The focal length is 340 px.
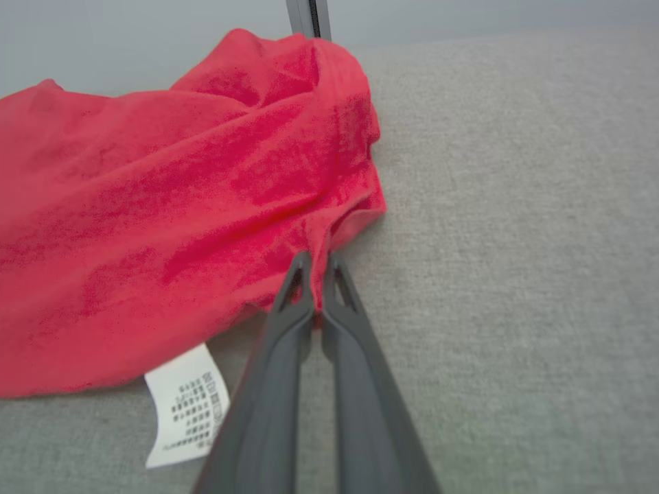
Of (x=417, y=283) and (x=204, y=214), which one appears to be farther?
(x=204, y=214)

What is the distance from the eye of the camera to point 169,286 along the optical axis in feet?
0.47

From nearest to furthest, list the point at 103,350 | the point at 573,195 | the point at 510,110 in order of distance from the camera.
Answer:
the point at 103,350, the point at 573,195, the point at 510,110

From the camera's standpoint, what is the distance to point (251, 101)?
18.7cm

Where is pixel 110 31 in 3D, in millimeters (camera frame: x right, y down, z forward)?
(-391, -387, 573)

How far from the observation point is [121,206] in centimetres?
16.4

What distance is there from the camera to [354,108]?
0.15m

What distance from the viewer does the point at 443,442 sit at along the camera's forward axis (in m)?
0.10

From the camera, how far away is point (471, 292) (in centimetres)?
12.6

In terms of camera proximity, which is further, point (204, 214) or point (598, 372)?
point (204, 214)

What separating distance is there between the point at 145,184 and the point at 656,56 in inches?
13.36

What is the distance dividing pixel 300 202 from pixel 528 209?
0.326 ft

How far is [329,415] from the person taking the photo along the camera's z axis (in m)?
0.11

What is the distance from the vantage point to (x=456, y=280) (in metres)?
0.13

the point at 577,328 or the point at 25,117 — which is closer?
the point at 577,328

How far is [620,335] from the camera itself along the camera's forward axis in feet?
0.36

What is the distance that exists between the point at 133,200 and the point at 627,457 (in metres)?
0.21

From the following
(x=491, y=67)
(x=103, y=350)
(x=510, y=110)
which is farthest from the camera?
(x=491, y=67)

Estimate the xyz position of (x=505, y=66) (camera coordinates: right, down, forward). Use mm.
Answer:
(125, -129, 237)

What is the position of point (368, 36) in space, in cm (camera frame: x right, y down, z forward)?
(6.5, -35.0, 55.4)

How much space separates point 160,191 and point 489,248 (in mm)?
155

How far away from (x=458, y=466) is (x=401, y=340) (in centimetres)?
3.9

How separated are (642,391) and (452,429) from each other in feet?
0.19
